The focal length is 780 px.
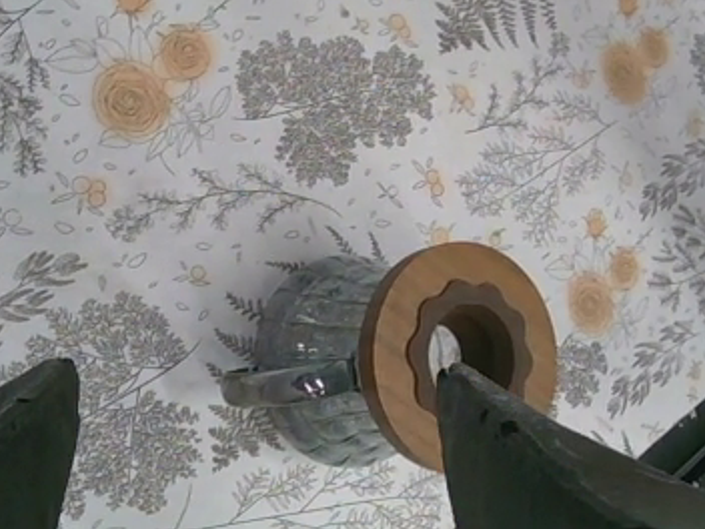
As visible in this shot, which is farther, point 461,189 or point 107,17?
point 461,189

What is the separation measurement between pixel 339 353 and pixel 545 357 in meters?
0.095

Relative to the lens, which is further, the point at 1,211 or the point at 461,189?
the point at 461,189

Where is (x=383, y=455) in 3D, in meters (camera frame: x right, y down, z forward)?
(0.015, 0.096, 0.396)

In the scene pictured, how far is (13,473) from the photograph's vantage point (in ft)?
0.346

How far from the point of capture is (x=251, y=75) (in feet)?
1.386

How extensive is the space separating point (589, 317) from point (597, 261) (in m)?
0.039

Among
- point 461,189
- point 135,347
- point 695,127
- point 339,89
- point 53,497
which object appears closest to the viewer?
point 53,497

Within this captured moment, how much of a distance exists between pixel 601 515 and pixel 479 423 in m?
0.042

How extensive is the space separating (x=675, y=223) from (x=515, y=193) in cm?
15.3

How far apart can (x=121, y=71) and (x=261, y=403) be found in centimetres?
18.3

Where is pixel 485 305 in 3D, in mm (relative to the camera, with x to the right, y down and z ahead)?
(57, 18, 346)

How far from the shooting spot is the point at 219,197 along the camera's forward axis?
404mm

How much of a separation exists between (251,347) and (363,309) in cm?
8.3

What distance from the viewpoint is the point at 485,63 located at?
514 mm

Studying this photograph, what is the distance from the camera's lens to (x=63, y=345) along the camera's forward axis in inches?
13.85

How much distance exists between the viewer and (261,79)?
0.426m

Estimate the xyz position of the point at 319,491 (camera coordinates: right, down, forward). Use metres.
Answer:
(-0.018, 0.121, 0.414)

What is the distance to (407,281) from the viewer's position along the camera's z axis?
32.7 centimetres

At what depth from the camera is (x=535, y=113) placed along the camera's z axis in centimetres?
53.2

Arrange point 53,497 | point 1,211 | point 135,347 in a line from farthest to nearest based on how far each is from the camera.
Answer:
point 135,347 → point 1,211 → point 53,497

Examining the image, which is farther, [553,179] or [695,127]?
[695,127]

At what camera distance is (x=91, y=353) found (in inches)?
14.13
